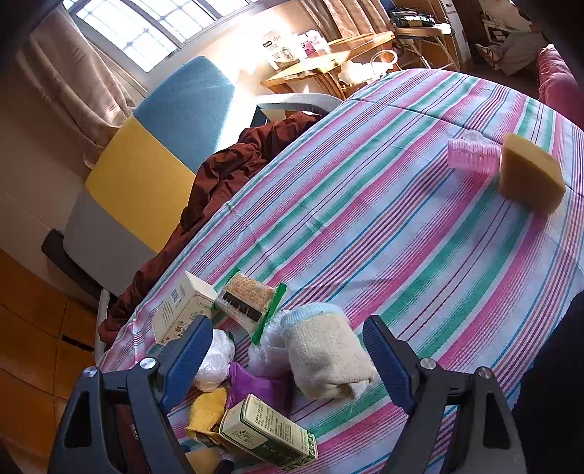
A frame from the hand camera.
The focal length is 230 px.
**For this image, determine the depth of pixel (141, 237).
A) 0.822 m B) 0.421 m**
A) 0.822 m

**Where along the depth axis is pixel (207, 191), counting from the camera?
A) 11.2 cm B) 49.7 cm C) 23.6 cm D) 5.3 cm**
B) 49.7 cm

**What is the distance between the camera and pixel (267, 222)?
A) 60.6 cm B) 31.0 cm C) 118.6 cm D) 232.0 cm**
B) 31.0 cm

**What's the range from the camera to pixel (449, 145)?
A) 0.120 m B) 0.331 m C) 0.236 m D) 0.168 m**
D) 0.168 m

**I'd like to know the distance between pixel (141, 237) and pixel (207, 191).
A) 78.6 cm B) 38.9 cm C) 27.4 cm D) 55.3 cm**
D) 55.3 cm

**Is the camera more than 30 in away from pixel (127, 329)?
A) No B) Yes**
A) No

